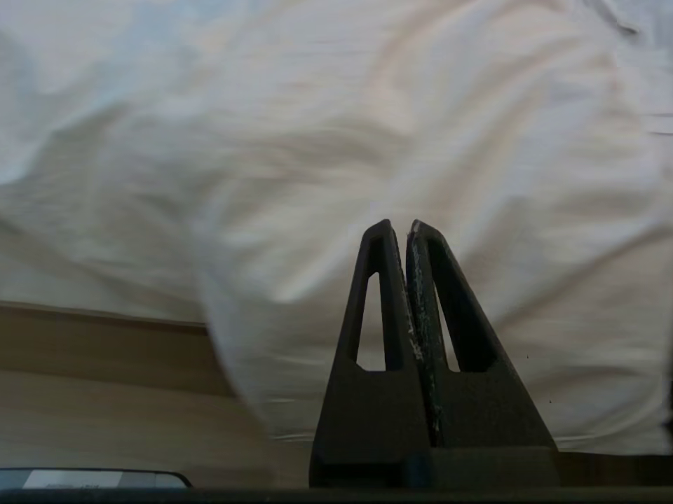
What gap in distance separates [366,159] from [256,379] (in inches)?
7.91

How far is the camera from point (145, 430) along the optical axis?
0.799 metres

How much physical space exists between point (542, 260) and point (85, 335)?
2.023 feet

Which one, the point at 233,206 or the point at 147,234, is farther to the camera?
the point at 147,234

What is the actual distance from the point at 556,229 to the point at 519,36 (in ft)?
0.527

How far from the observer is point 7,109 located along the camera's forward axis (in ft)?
1.392

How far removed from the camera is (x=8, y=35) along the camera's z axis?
0.437 meters

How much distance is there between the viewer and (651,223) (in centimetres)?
28.5

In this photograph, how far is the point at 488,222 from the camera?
30.2 centimetres

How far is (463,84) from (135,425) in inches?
30.54

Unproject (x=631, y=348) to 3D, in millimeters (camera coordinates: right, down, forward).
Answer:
(196, 65, 286)

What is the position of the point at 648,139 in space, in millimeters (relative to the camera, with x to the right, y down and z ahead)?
(224, -81, 308)

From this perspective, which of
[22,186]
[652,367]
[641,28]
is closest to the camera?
[652,367]

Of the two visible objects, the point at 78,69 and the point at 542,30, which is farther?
the point at 78,69

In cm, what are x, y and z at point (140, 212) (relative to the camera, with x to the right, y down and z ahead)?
(-17.7, -3.6, 42.5)

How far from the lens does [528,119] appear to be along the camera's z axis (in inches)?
12.28

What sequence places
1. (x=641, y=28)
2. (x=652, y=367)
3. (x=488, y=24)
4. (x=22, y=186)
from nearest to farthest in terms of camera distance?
(x=652, y=367) < (x=488, y=24) < (x=22, y=186) < (x=641, y=28)

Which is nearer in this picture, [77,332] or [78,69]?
[78,69]

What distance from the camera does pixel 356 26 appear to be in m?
0.358

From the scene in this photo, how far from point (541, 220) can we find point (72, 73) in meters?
0.422

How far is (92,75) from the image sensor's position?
424 millimetres

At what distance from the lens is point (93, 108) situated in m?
0.411

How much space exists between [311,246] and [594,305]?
0.195 meters
